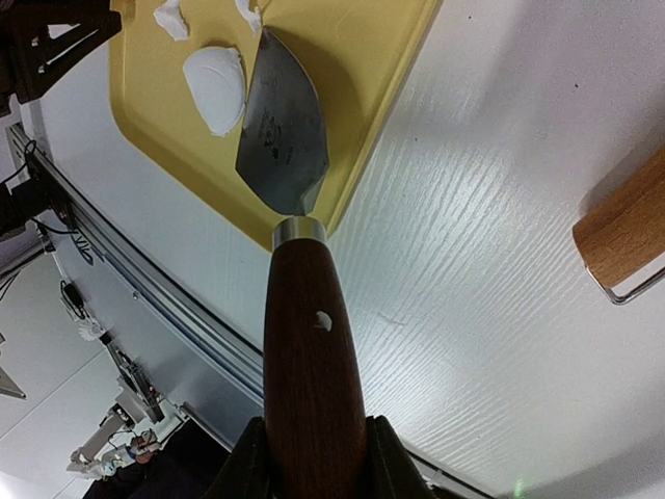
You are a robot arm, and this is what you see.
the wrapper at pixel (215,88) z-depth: 18.3 centimeters
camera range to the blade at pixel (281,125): 15.5 centimeters
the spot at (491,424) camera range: 21.5 centimeters
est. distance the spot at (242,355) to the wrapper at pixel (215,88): 25.5 centimeters
